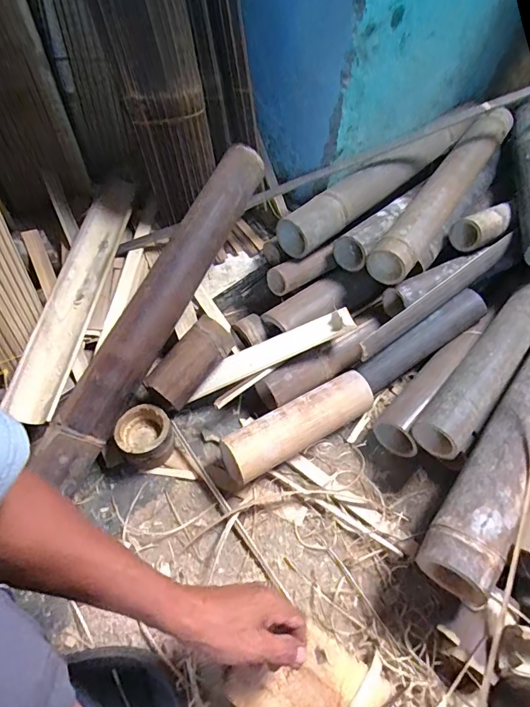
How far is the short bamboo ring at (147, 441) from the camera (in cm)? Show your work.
Edge pixels: (143, 403), (143, 470)
Physical size ~ 9.7 cm
Size in the image = 470 - 403 = 67 px
Focal length ~ 440 px
Depth = focal length * physical size / size in the image = 440 * 9.7 / 67 = 63.7 cm
